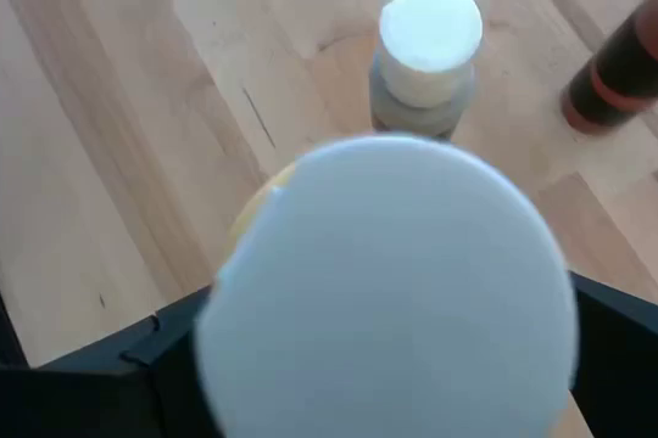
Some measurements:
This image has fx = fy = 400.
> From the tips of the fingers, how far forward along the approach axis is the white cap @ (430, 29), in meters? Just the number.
0.015
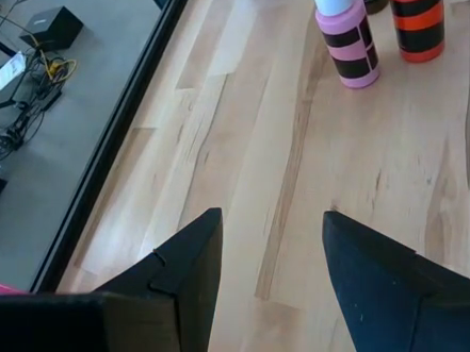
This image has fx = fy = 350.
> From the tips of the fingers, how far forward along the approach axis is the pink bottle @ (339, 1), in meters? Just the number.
0.154
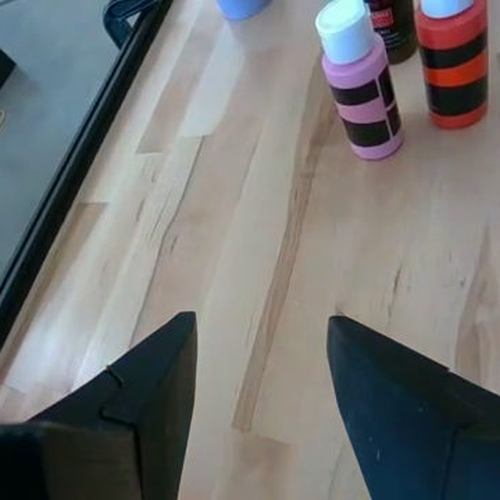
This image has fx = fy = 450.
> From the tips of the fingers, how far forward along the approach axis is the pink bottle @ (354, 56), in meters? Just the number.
0.157
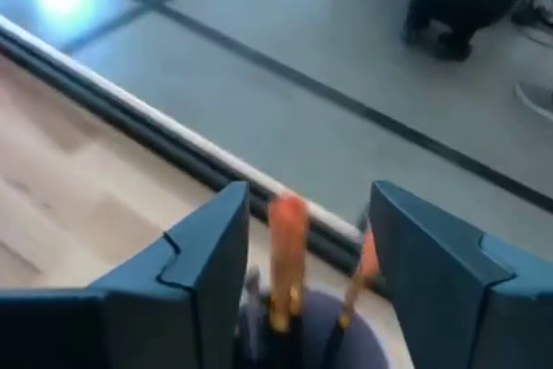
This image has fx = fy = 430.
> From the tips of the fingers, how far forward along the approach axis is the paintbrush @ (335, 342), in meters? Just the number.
0.027
